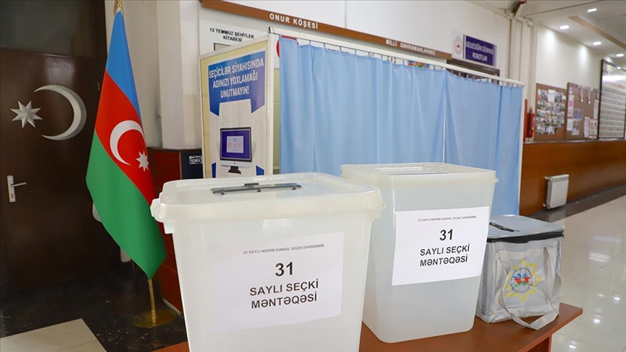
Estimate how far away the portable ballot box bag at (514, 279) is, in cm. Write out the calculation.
Opposite edges: (532, 217), (516, 322)
True size ~ 26.7 cm
Size in pixels = sqrt((532 - 516)**2 + (322 - 217)**2) = 106 px
Focal length ~ 390 px
Depth = focal length * true size / size in pixels = 390 * 26.7 / 106 = 98.2 cm
